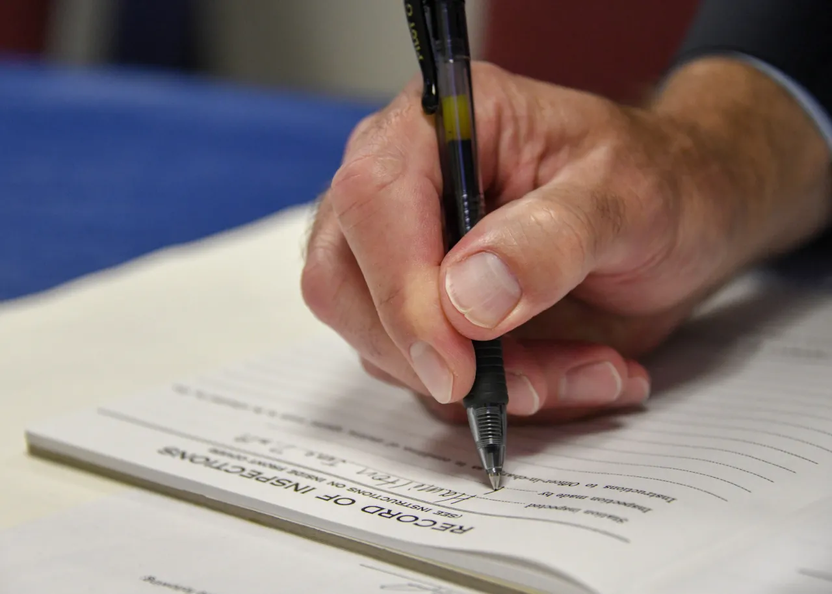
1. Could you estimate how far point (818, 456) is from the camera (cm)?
About 38.0 centimeters from the camera.
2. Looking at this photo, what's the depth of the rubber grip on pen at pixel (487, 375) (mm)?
The rubber grip on pen at pixel (487, 375) sits about 387 millimeters away.
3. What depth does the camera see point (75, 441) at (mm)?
Roughly 415 millimeters.
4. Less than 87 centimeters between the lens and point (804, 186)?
Yes
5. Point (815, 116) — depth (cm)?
Somewhere near 53.0 centimeters.
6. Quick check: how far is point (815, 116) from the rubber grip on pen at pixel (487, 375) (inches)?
It's about 8.5 inches.
